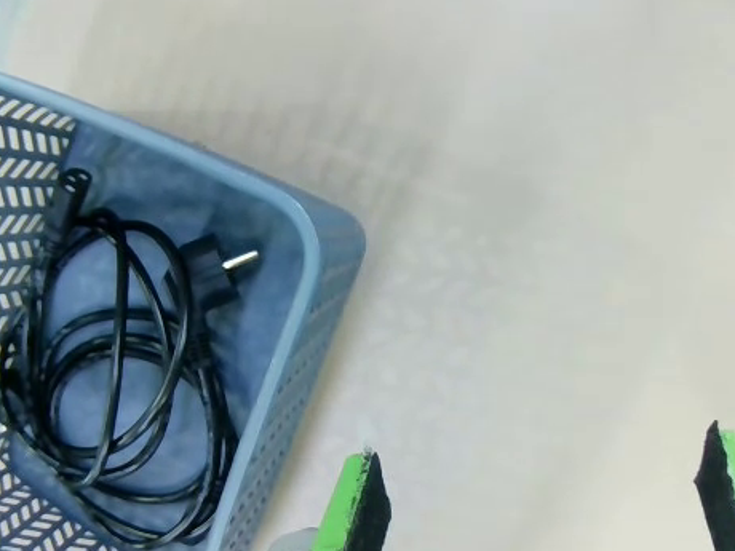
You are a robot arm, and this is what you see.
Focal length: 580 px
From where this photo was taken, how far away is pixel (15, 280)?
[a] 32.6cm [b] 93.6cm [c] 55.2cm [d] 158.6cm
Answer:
a
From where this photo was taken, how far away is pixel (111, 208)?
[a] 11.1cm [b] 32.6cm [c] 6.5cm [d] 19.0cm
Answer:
b
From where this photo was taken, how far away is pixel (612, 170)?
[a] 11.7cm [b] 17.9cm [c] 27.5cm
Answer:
c
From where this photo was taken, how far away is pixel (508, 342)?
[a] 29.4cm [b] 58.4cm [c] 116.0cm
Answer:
a
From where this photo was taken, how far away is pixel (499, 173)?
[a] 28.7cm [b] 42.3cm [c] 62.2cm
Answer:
a
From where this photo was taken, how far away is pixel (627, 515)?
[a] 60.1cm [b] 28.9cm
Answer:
b
